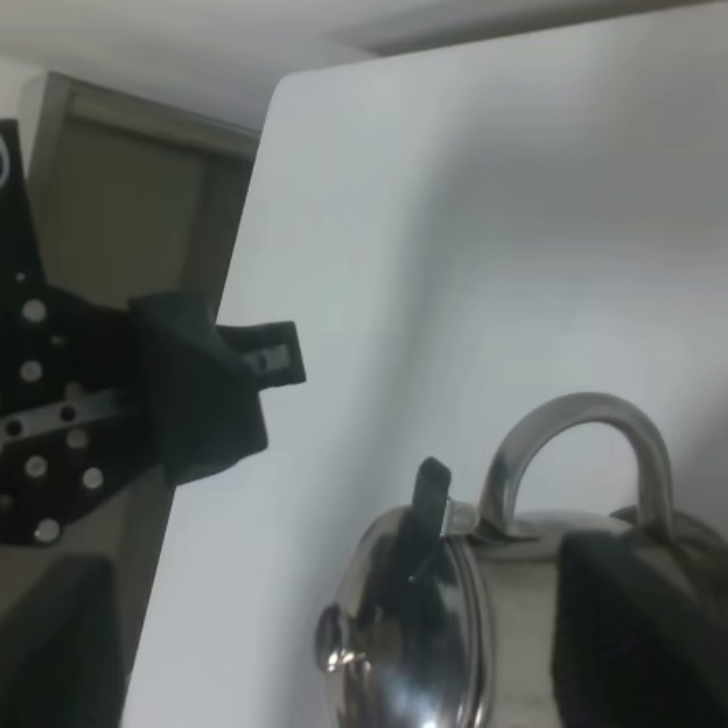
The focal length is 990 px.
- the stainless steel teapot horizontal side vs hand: right
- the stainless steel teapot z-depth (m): 0.234
